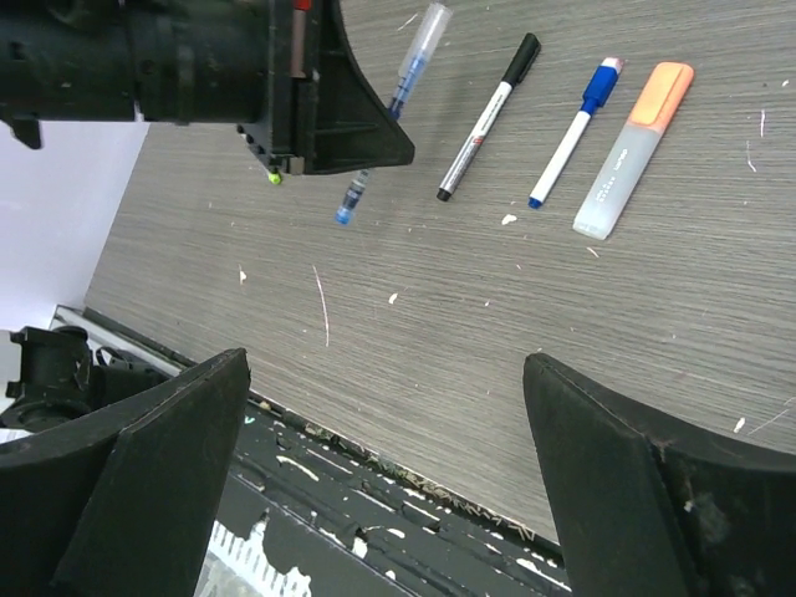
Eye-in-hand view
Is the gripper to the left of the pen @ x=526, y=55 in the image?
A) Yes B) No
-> A) Yes
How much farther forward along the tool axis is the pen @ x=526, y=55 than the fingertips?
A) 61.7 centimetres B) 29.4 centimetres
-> B) 29.4 centimetres
